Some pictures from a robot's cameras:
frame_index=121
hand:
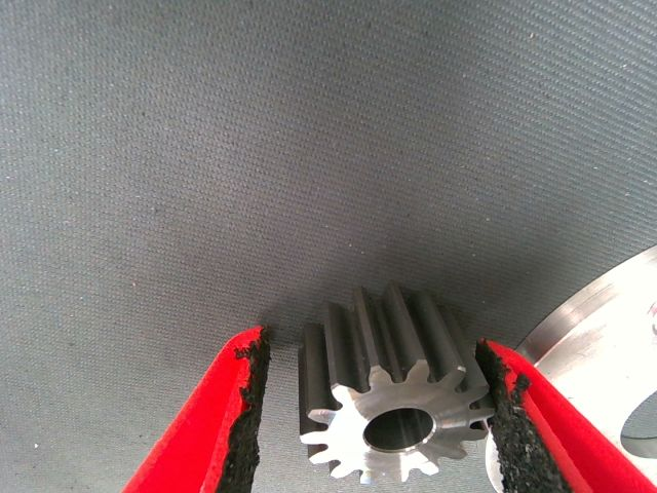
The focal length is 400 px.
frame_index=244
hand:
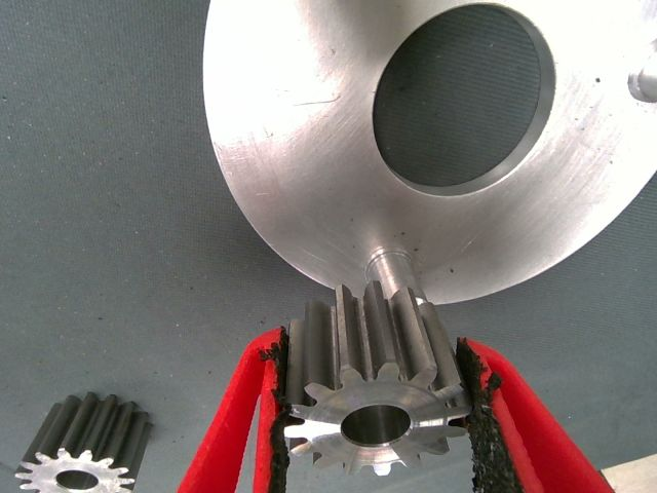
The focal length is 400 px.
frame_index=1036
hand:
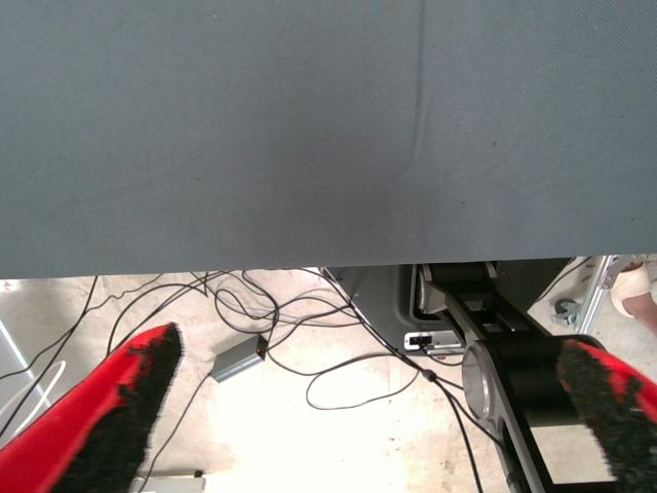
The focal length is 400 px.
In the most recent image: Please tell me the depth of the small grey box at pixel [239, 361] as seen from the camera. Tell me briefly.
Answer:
The small grey box at pixel [239, 361] sits about 138.9 cm away.
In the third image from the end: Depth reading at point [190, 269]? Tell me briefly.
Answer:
It's 8.4 cm away.
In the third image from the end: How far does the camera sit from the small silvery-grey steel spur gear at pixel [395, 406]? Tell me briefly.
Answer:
7.6 cm, roughly.
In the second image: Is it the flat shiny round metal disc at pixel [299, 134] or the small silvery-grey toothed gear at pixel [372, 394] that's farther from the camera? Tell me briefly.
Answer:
The farther one is the flat shiny round metal disc.
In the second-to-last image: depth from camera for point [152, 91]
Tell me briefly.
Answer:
The camera is 10.1 cm from point [152, 91].
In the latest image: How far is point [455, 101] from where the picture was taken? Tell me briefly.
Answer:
Point [455, 101] sits about 21.2 cm away.
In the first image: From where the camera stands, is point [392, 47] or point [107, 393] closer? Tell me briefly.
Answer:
It's point [392, 47].
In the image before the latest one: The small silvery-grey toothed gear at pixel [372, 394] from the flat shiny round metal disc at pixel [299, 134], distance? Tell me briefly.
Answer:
Somewhere around 6.6 cm.
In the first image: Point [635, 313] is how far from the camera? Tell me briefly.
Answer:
Estimated at 9.5 cm.
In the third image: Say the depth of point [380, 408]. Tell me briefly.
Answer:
162.4 cm or so.
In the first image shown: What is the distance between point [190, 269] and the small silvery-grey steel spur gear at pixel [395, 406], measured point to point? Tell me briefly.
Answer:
About 5.0 cm, straight-line.
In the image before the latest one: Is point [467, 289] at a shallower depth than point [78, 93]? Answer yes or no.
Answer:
no
